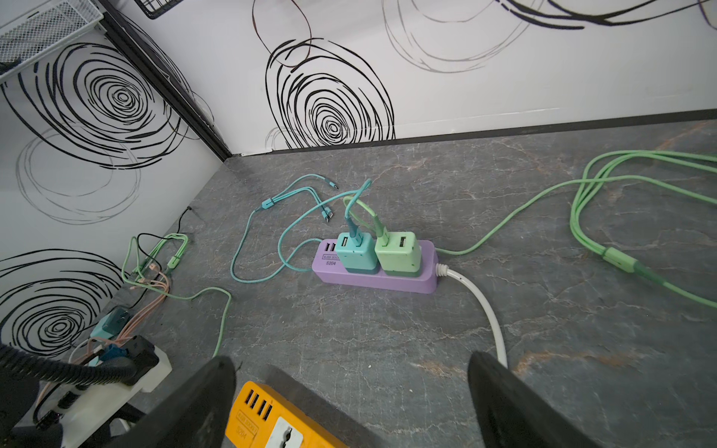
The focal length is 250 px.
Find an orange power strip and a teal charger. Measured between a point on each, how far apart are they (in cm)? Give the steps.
Orange power strip: at (279, 423), depth ≈ 24.4 cm
Teal charger: at (355, 252), depth ≈ 26.7 cm
Difference across the image ≈ 17.0 cm
Depth difference = 26.7 − 24.4 = 2.3 cm
Total distance = √(difference across the image² + depth difference²) = √(17.0² + 2.3²) = 17.2 cm
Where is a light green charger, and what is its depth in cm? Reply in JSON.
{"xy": [398, 254], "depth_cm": 24.9}
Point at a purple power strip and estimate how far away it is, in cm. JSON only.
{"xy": [372, 277], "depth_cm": 29.6}
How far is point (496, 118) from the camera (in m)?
0.407
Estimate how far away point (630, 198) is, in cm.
26.1
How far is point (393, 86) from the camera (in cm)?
44.6
